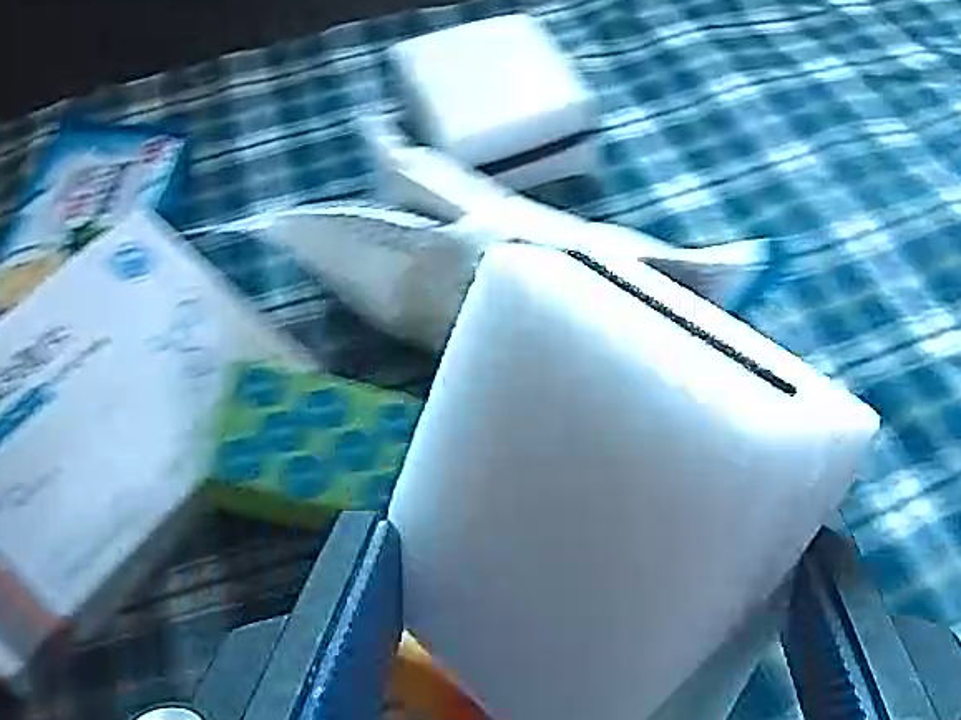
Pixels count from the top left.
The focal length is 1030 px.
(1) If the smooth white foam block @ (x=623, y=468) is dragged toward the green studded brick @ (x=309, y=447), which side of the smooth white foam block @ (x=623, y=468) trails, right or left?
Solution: right
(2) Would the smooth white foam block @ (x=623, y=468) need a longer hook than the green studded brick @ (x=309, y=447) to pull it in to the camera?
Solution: no
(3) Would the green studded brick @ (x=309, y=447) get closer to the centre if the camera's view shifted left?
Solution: yes
